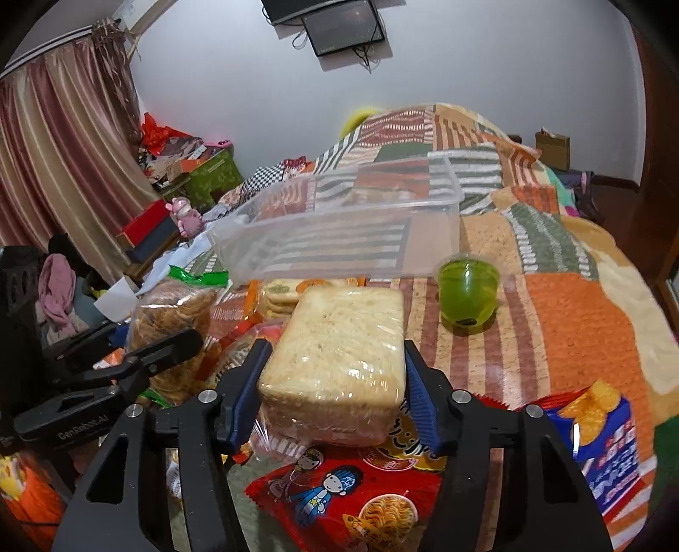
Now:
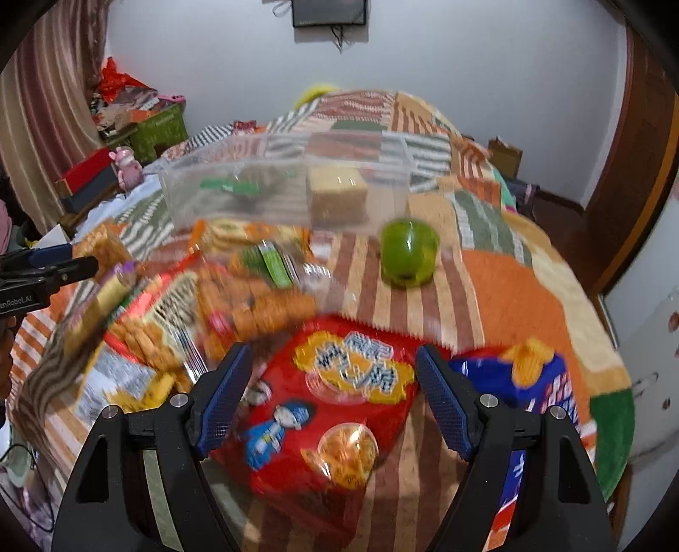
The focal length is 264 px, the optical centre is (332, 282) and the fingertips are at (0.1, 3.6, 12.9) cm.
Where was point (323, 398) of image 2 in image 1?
[372, 466]
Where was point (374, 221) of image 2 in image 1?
[430, 260]
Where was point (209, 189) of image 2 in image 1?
[262, 244]
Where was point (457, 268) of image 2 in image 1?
[520, 300]
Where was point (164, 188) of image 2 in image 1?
[216, 250]
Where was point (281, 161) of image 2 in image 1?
[330, 211]
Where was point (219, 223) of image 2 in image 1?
[271, 285]
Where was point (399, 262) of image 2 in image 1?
[458, 305]
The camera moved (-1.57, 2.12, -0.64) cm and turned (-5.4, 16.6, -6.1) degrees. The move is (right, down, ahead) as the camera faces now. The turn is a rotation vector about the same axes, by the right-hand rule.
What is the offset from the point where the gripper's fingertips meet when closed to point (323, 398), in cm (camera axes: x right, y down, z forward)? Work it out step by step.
Same point in image 1: (372, 466)
Lens distortion: too large to triangulate
Depth ≈ 11.0 cm
Right of the camera ≈ -0.4 cm
Down from the camera ≈ 5.3 cm
From the fingertips = (right, down, depth) - fingertips = (-0.4, 5.3, 11.0) - (0.1, 3.6, 12.9) = (-0.5, 1.7, -1.9) cm
Is that point where the fingertips would close? maybe
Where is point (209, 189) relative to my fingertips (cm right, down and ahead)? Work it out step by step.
Same point in image 1: (262, 244)
Lens distortion: too large to triangulate
Depth ≈ 22.8 cm
Right of the camera ≈ -12.1 cm
Down from the camera ≈ -9.1 cm
From the fingertips = (right, down, depth) - fingertips = (-12.1, -9.1, 22.8) - (0.1, 3.6, 12.9) = (-12.2, -12.7, 9.9) cm
Is that point where the fingertips would close? no
